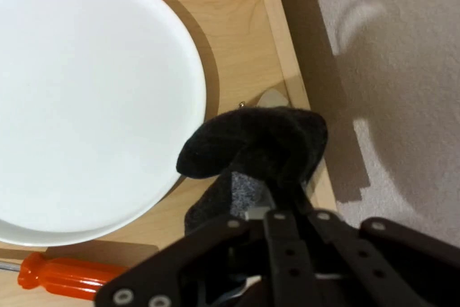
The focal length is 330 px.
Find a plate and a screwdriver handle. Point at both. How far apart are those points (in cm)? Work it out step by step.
Plate: at (73, 113), depth ≈ 30.5 cm
Screwdriver handle: at (73, 276), depth ≈ 25.9 cm
Offset in the image plane ≈ 13.6 cm
Depth offset = 30.5 - 25.9 = 4.6 cm
Distance = sqrt(offset in the image plane^2 + depth offset^2) = sqrt(13.6^2 + 4.6^2) = 14.4 cm
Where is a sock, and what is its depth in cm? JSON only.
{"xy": [262, 144], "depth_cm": 15.7}
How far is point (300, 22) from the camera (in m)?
0.488
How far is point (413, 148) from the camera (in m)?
0.364
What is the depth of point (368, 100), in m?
0.411
